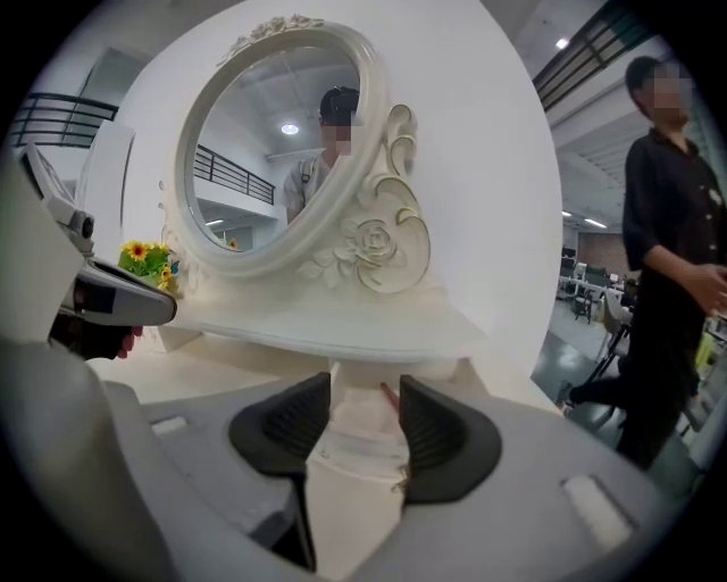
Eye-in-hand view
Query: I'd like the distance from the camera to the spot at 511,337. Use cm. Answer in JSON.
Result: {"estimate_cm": 29.2}
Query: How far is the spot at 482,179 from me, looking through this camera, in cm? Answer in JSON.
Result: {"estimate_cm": 22.1}
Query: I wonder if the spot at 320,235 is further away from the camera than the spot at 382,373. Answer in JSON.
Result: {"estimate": true}
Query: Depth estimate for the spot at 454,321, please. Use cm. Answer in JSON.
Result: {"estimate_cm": 21.1}
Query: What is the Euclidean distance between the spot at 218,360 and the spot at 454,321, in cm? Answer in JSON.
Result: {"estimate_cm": 40.0}
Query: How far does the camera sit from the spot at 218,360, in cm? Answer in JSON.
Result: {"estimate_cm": 24.6}
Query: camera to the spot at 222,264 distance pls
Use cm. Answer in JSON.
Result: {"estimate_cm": 27.0}
